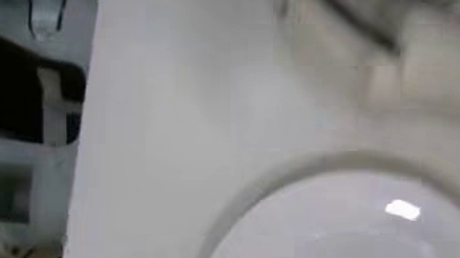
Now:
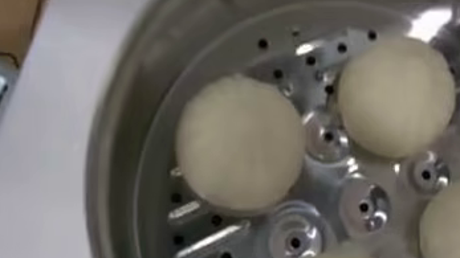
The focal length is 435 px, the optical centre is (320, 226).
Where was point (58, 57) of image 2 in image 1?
out of view
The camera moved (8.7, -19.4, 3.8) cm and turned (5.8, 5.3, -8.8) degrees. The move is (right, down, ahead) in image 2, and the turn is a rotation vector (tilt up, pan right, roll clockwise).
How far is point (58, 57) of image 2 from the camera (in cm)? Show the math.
Match in image 1: out of view, so can't triangulate
Estimated depth ≈ 39.7 cm
